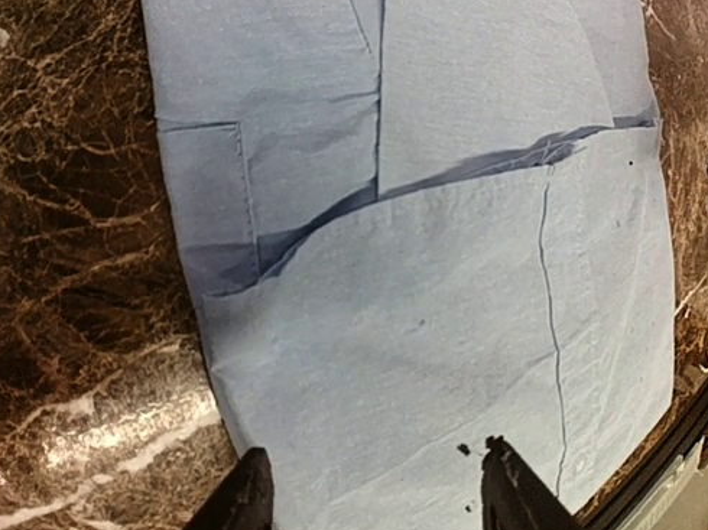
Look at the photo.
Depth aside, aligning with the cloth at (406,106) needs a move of 1.0 cm right and 5.2 cm up.
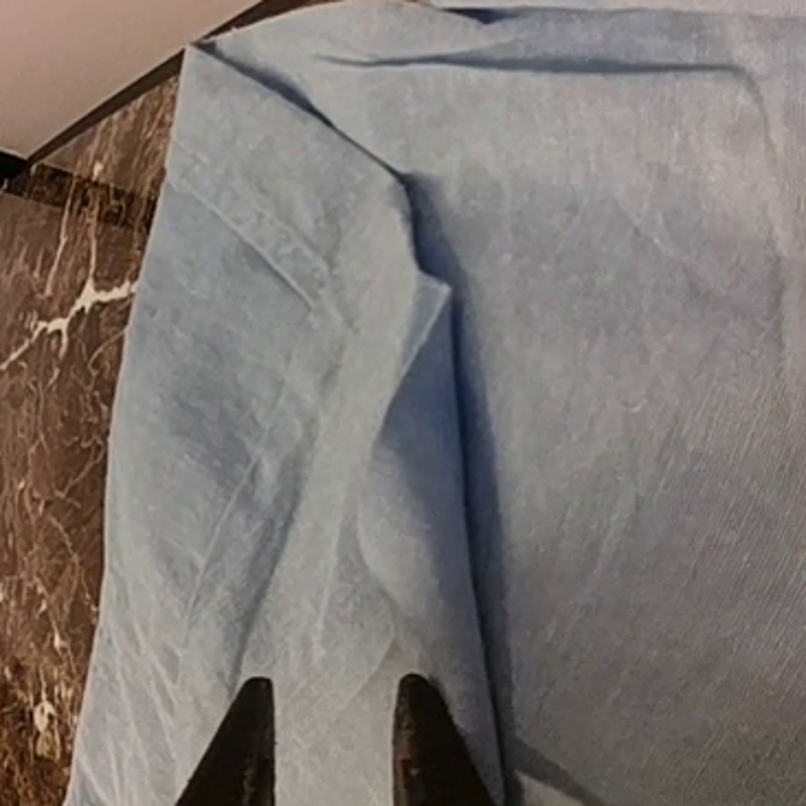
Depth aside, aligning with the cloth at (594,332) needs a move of 3.5 cm right and 4.4 cm up.
